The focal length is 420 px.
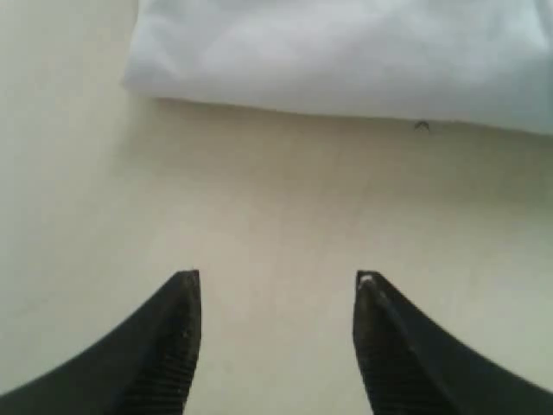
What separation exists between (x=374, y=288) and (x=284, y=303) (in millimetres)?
93

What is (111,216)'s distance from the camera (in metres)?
0.205

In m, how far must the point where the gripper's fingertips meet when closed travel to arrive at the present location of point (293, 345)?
0.078

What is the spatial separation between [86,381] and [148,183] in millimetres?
145

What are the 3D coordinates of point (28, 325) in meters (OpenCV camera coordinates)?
(-0.118, 0.066, 0.206)

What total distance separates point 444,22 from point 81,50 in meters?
0.169

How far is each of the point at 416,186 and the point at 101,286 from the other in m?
0.152

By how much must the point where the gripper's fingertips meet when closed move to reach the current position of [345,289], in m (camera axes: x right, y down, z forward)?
(0.029, 0.012, 0.067)

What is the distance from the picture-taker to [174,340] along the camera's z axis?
0.305ft

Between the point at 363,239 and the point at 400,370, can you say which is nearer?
the point at 400,370

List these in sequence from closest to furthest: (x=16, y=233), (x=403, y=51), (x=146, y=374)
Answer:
(x=146, y=374) → (x=403, y=51) → (x=16, y=233)

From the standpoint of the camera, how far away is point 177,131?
20.4 centimetres

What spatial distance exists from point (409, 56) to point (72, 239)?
17.3 cm

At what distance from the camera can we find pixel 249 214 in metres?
0.195

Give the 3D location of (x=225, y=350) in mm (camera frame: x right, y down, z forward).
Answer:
(-22, 73, 192)

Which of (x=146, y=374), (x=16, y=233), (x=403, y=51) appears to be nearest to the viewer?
(x=146, y=374)

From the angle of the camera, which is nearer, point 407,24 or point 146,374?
point 146,374

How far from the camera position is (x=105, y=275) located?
20.3 cm

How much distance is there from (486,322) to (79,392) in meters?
0.165

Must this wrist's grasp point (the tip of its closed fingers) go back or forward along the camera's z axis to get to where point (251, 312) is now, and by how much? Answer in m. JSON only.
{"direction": "forward", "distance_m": 0.072}

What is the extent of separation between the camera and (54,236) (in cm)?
20.8

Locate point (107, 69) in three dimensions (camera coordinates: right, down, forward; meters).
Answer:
(-0.083, -0.059, 0.212)

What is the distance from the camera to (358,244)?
187 millimetres

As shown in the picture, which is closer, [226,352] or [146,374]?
[146,374]

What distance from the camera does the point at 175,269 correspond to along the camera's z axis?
0.198 m

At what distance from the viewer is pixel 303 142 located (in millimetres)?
195

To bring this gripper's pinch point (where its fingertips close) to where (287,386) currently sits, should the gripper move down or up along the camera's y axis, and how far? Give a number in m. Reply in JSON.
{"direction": "down", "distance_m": 0.055}
